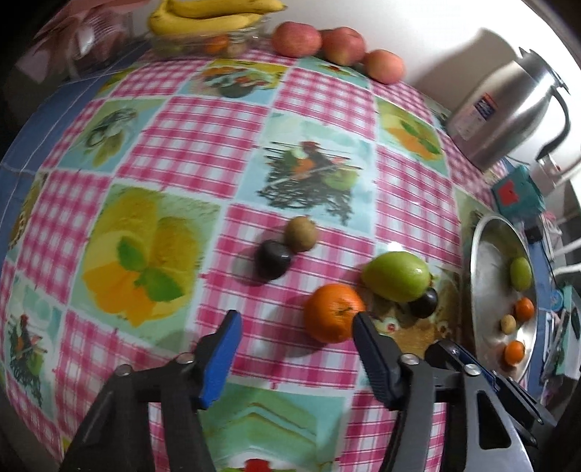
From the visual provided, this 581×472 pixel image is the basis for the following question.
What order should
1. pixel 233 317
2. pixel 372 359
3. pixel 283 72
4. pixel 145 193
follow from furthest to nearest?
pixel 283 72 → pixel 145 193 → pixel 233 317 → pixel 372 359

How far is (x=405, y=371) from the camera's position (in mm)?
64

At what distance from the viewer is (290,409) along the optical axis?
12.2 cm

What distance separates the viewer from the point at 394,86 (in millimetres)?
313

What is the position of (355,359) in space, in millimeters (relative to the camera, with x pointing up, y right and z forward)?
(-90, 48, 144)

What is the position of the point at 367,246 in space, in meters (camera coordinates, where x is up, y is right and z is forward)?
(-0.008, 0.063, 0.179)

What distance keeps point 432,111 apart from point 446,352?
16.05 inches

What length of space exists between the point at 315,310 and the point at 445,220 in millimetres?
192

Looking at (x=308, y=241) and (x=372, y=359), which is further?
(x=308, y=241)

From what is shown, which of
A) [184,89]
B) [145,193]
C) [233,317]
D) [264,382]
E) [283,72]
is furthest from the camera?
[283,72]

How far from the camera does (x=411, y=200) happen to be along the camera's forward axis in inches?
8.22

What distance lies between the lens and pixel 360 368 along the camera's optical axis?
0.142 metres

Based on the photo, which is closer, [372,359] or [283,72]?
[372,359]

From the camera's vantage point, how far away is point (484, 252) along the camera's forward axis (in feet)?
0.696

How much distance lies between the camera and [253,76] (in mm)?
237

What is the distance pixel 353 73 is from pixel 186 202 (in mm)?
332

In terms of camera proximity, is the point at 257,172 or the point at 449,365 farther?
the point at 257,172

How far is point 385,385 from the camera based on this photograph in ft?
0.205

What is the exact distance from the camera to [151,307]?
0.131 meters

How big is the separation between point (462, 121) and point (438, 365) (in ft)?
1.208

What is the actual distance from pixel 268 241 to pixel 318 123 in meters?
0.152

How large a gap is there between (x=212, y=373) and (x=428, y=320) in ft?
0.604

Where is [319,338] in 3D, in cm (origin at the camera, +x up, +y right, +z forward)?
(-6.2, 1.8, 12.7)
